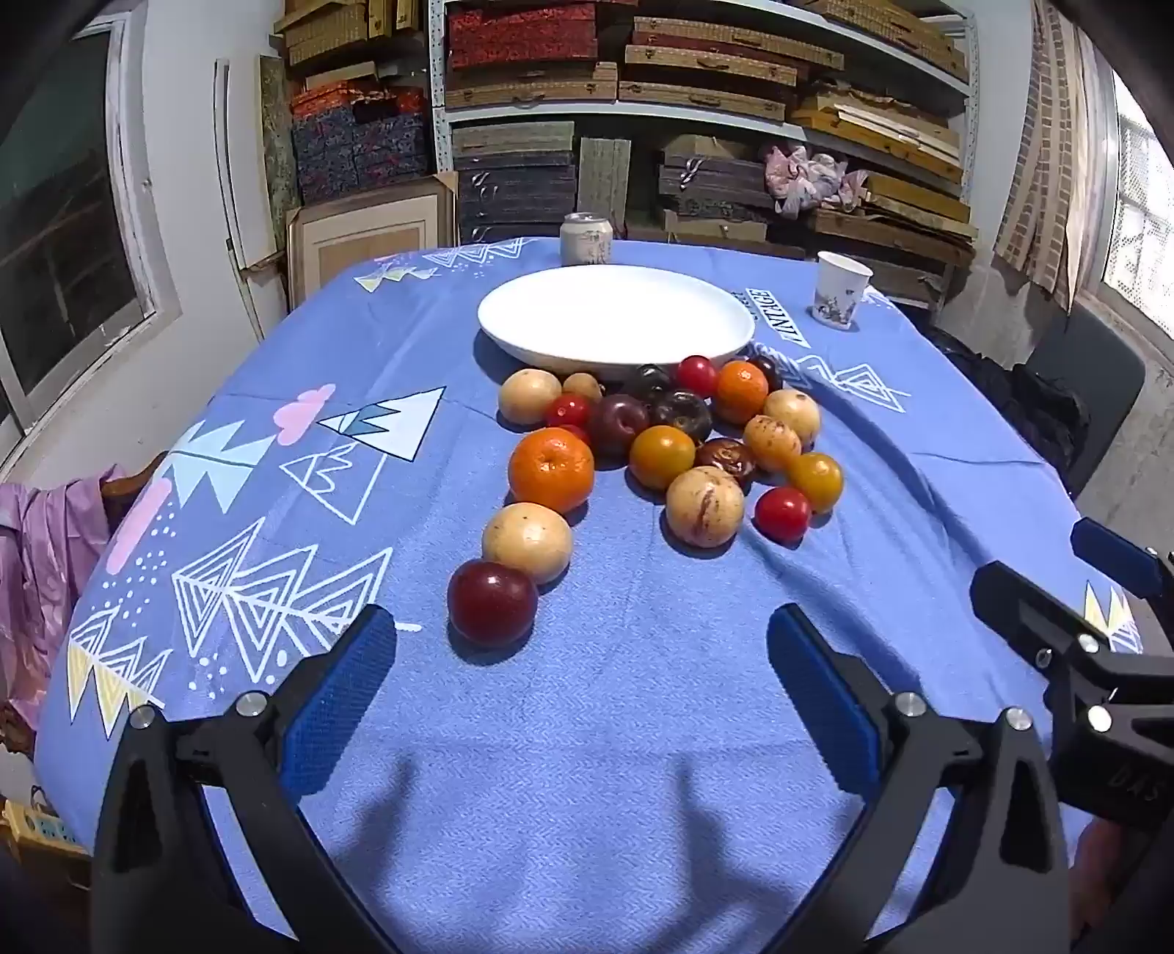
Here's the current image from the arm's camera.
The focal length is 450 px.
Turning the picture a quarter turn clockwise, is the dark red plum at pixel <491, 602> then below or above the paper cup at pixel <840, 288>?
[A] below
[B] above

[B]

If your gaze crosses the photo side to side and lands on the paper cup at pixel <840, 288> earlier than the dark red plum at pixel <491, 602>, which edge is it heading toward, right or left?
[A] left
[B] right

[A]

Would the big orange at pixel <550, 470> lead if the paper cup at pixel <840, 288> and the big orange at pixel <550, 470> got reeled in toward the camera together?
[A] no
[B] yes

[B]

